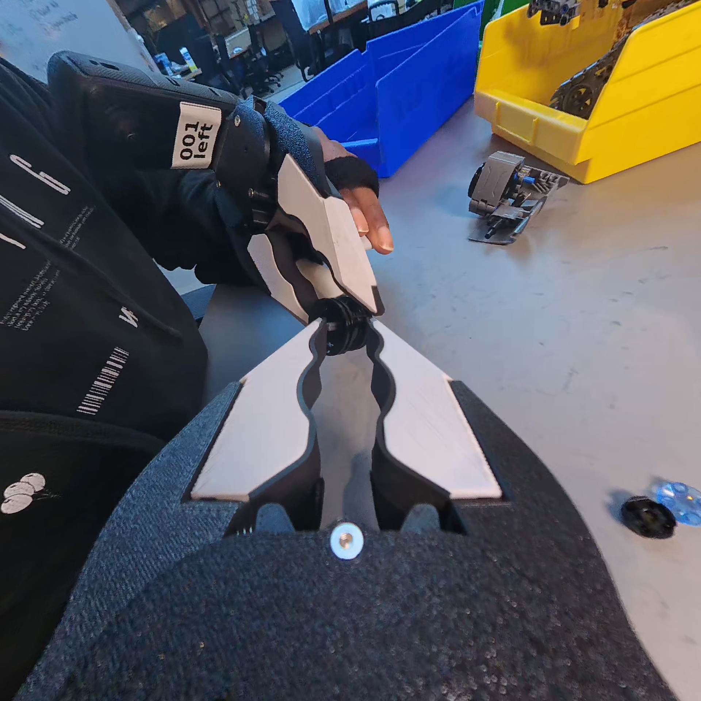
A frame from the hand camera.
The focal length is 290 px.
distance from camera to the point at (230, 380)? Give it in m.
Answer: 0.264 m
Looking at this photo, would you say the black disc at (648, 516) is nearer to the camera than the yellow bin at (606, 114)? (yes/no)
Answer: yes
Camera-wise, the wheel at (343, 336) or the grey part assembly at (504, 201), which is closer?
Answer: the wheel
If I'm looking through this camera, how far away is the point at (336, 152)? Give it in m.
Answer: 0.193 m
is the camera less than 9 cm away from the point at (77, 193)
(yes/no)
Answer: no
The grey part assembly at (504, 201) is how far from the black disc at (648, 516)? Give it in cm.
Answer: 25.0 cm
